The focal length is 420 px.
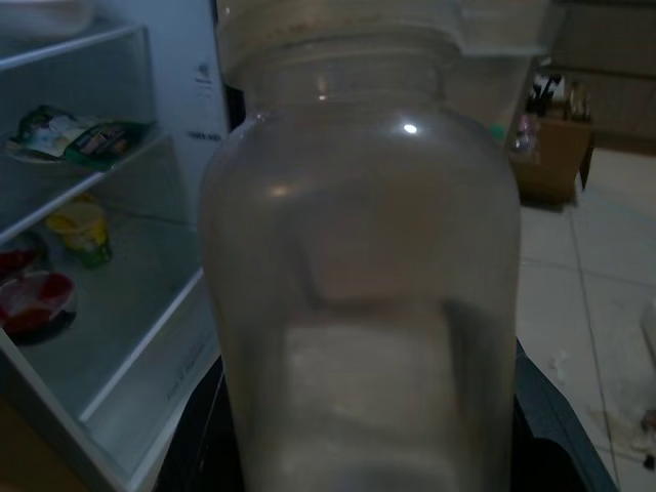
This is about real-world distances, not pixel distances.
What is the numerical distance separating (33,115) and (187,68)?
0.234m

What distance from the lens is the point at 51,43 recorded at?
0.547m

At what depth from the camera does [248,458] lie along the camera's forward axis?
0.067 m

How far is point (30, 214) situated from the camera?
20.43 inches

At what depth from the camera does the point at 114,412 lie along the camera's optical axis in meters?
0.585

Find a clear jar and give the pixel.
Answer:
(359, 267)

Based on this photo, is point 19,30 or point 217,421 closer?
point 217,421

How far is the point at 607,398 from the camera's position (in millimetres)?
900

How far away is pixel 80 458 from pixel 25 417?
10.6 cm

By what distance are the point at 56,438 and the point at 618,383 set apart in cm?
106.9

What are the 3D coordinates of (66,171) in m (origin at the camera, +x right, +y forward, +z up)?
(-0.385, 0.605, 0.101)

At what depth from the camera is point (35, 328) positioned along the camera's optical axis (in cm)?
58.5

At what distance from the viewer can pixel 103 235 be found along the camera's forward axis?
0.730 m

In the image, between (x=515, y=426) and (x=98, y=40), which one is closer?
(x=515, y=426)

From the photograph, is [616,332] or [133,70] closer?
[133,70]

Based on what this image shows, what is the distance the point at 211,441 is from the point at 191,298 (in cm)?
69.3

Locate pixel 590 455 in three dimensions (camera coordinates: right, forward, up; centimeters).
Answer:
(4.0, 6.3, -3.3)

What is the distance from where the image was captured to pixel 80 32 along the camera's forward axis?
56.9 cm
